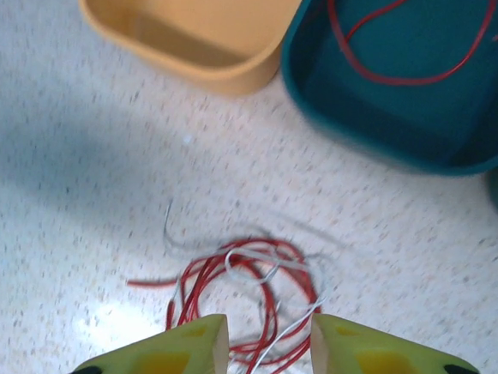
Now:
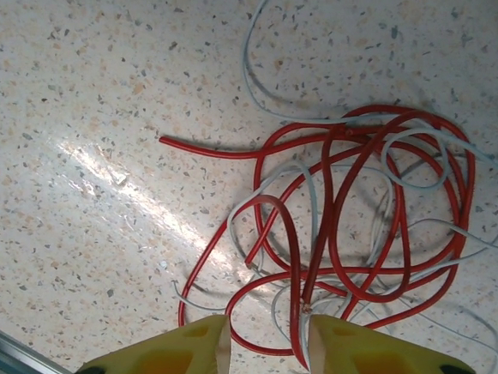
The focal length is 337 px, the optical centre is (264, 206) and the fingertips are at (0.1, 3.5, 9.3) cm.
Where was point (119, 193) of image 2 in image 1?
[108, 318]
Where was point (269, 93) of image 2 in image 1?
[181, 247]
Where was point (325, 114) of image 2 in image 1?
[213, 251]
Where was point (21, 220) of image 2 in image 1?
[53, 348]
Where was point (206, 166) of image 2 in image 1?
[154, 294]
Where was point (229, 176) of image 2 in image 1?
[167, 297]
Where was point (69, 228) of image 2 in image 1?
[80, 347]
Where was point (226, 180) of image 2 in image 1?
[166, 300]
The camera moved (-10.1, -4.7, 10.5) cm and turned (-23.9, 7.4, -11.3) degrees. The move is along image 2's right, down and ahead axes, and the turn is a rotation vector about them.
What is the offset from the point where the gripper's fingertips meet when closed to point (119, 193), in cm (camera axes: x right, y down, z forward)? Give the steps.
Same point in image 1: (108, 318)
Lens distortion: small
Without the rotation = (108, 318) rotated by (23.9, -7.4, 11.3) degrees = (51, 139)
Disparity in x = 51 - 119 = -68 px
Pixels from centre = 51 - 264 = -213 px
Depth = (focal length · move right - pixels from centre · move ahead) / disparity = (337 · (-10.1) - (-213) · 10.5) / (-68) = (-3403.7 - (-2236.5)) / (-68) = -1167.2 / (-68) = 17.2 cm
Right of the camera = (x - centre x) · depth / focal length = (119 - 264) · 17.2 / 337 = -7.4 cm
Down from the camera = (y - centre y) · depth / focal length = (193 - 206) · 17.2 / 337 = -0.7 cm
From the fingertips = (right, down, depth) - fingertips = (-7.4, -0.7, 17.2) - (0.1, 3.5, 9.3) = (-7.5, -4.2, 7.9) cm
Between the fingers? no
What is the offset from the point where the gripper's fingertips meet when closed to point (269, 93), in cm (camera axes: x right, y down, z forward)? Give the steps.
Same point in image 1: (181, 247)
Lens distortion: small
Without the rotation = (181, 247) rotated by (23.9, -7.4, 11.3) degrees = (135, 79)
Disparity in x = 135 - 269 = -134 px
Pixels from centre = 135 - 264 = -129 px
Depth = (focal length · move right - pixels from centre · move ahead) / disparity = (337 · (-10.1) - (-129) · 10.5) / (-134) = (-3403.7 - (-1354.5)) / (-134) = -2049.2 / (-134) = 15.3 cm
Right of the camera = (x - centre x) · depth / focal length = (269 - 264) · 15.3 / 337 = 0.2 cm
Down from the camera = (y - centre y) · depth / focal length = (93 - 206) · 15.3 / 337 = -5.1 cm
From the fingertips = (right, down, depth) - fingertips = (0.2, -5.1, 15.3) - (0.1, 3.5, 9.3) = (0.1, -8.6, 6.0) cm
Between the fingers? no
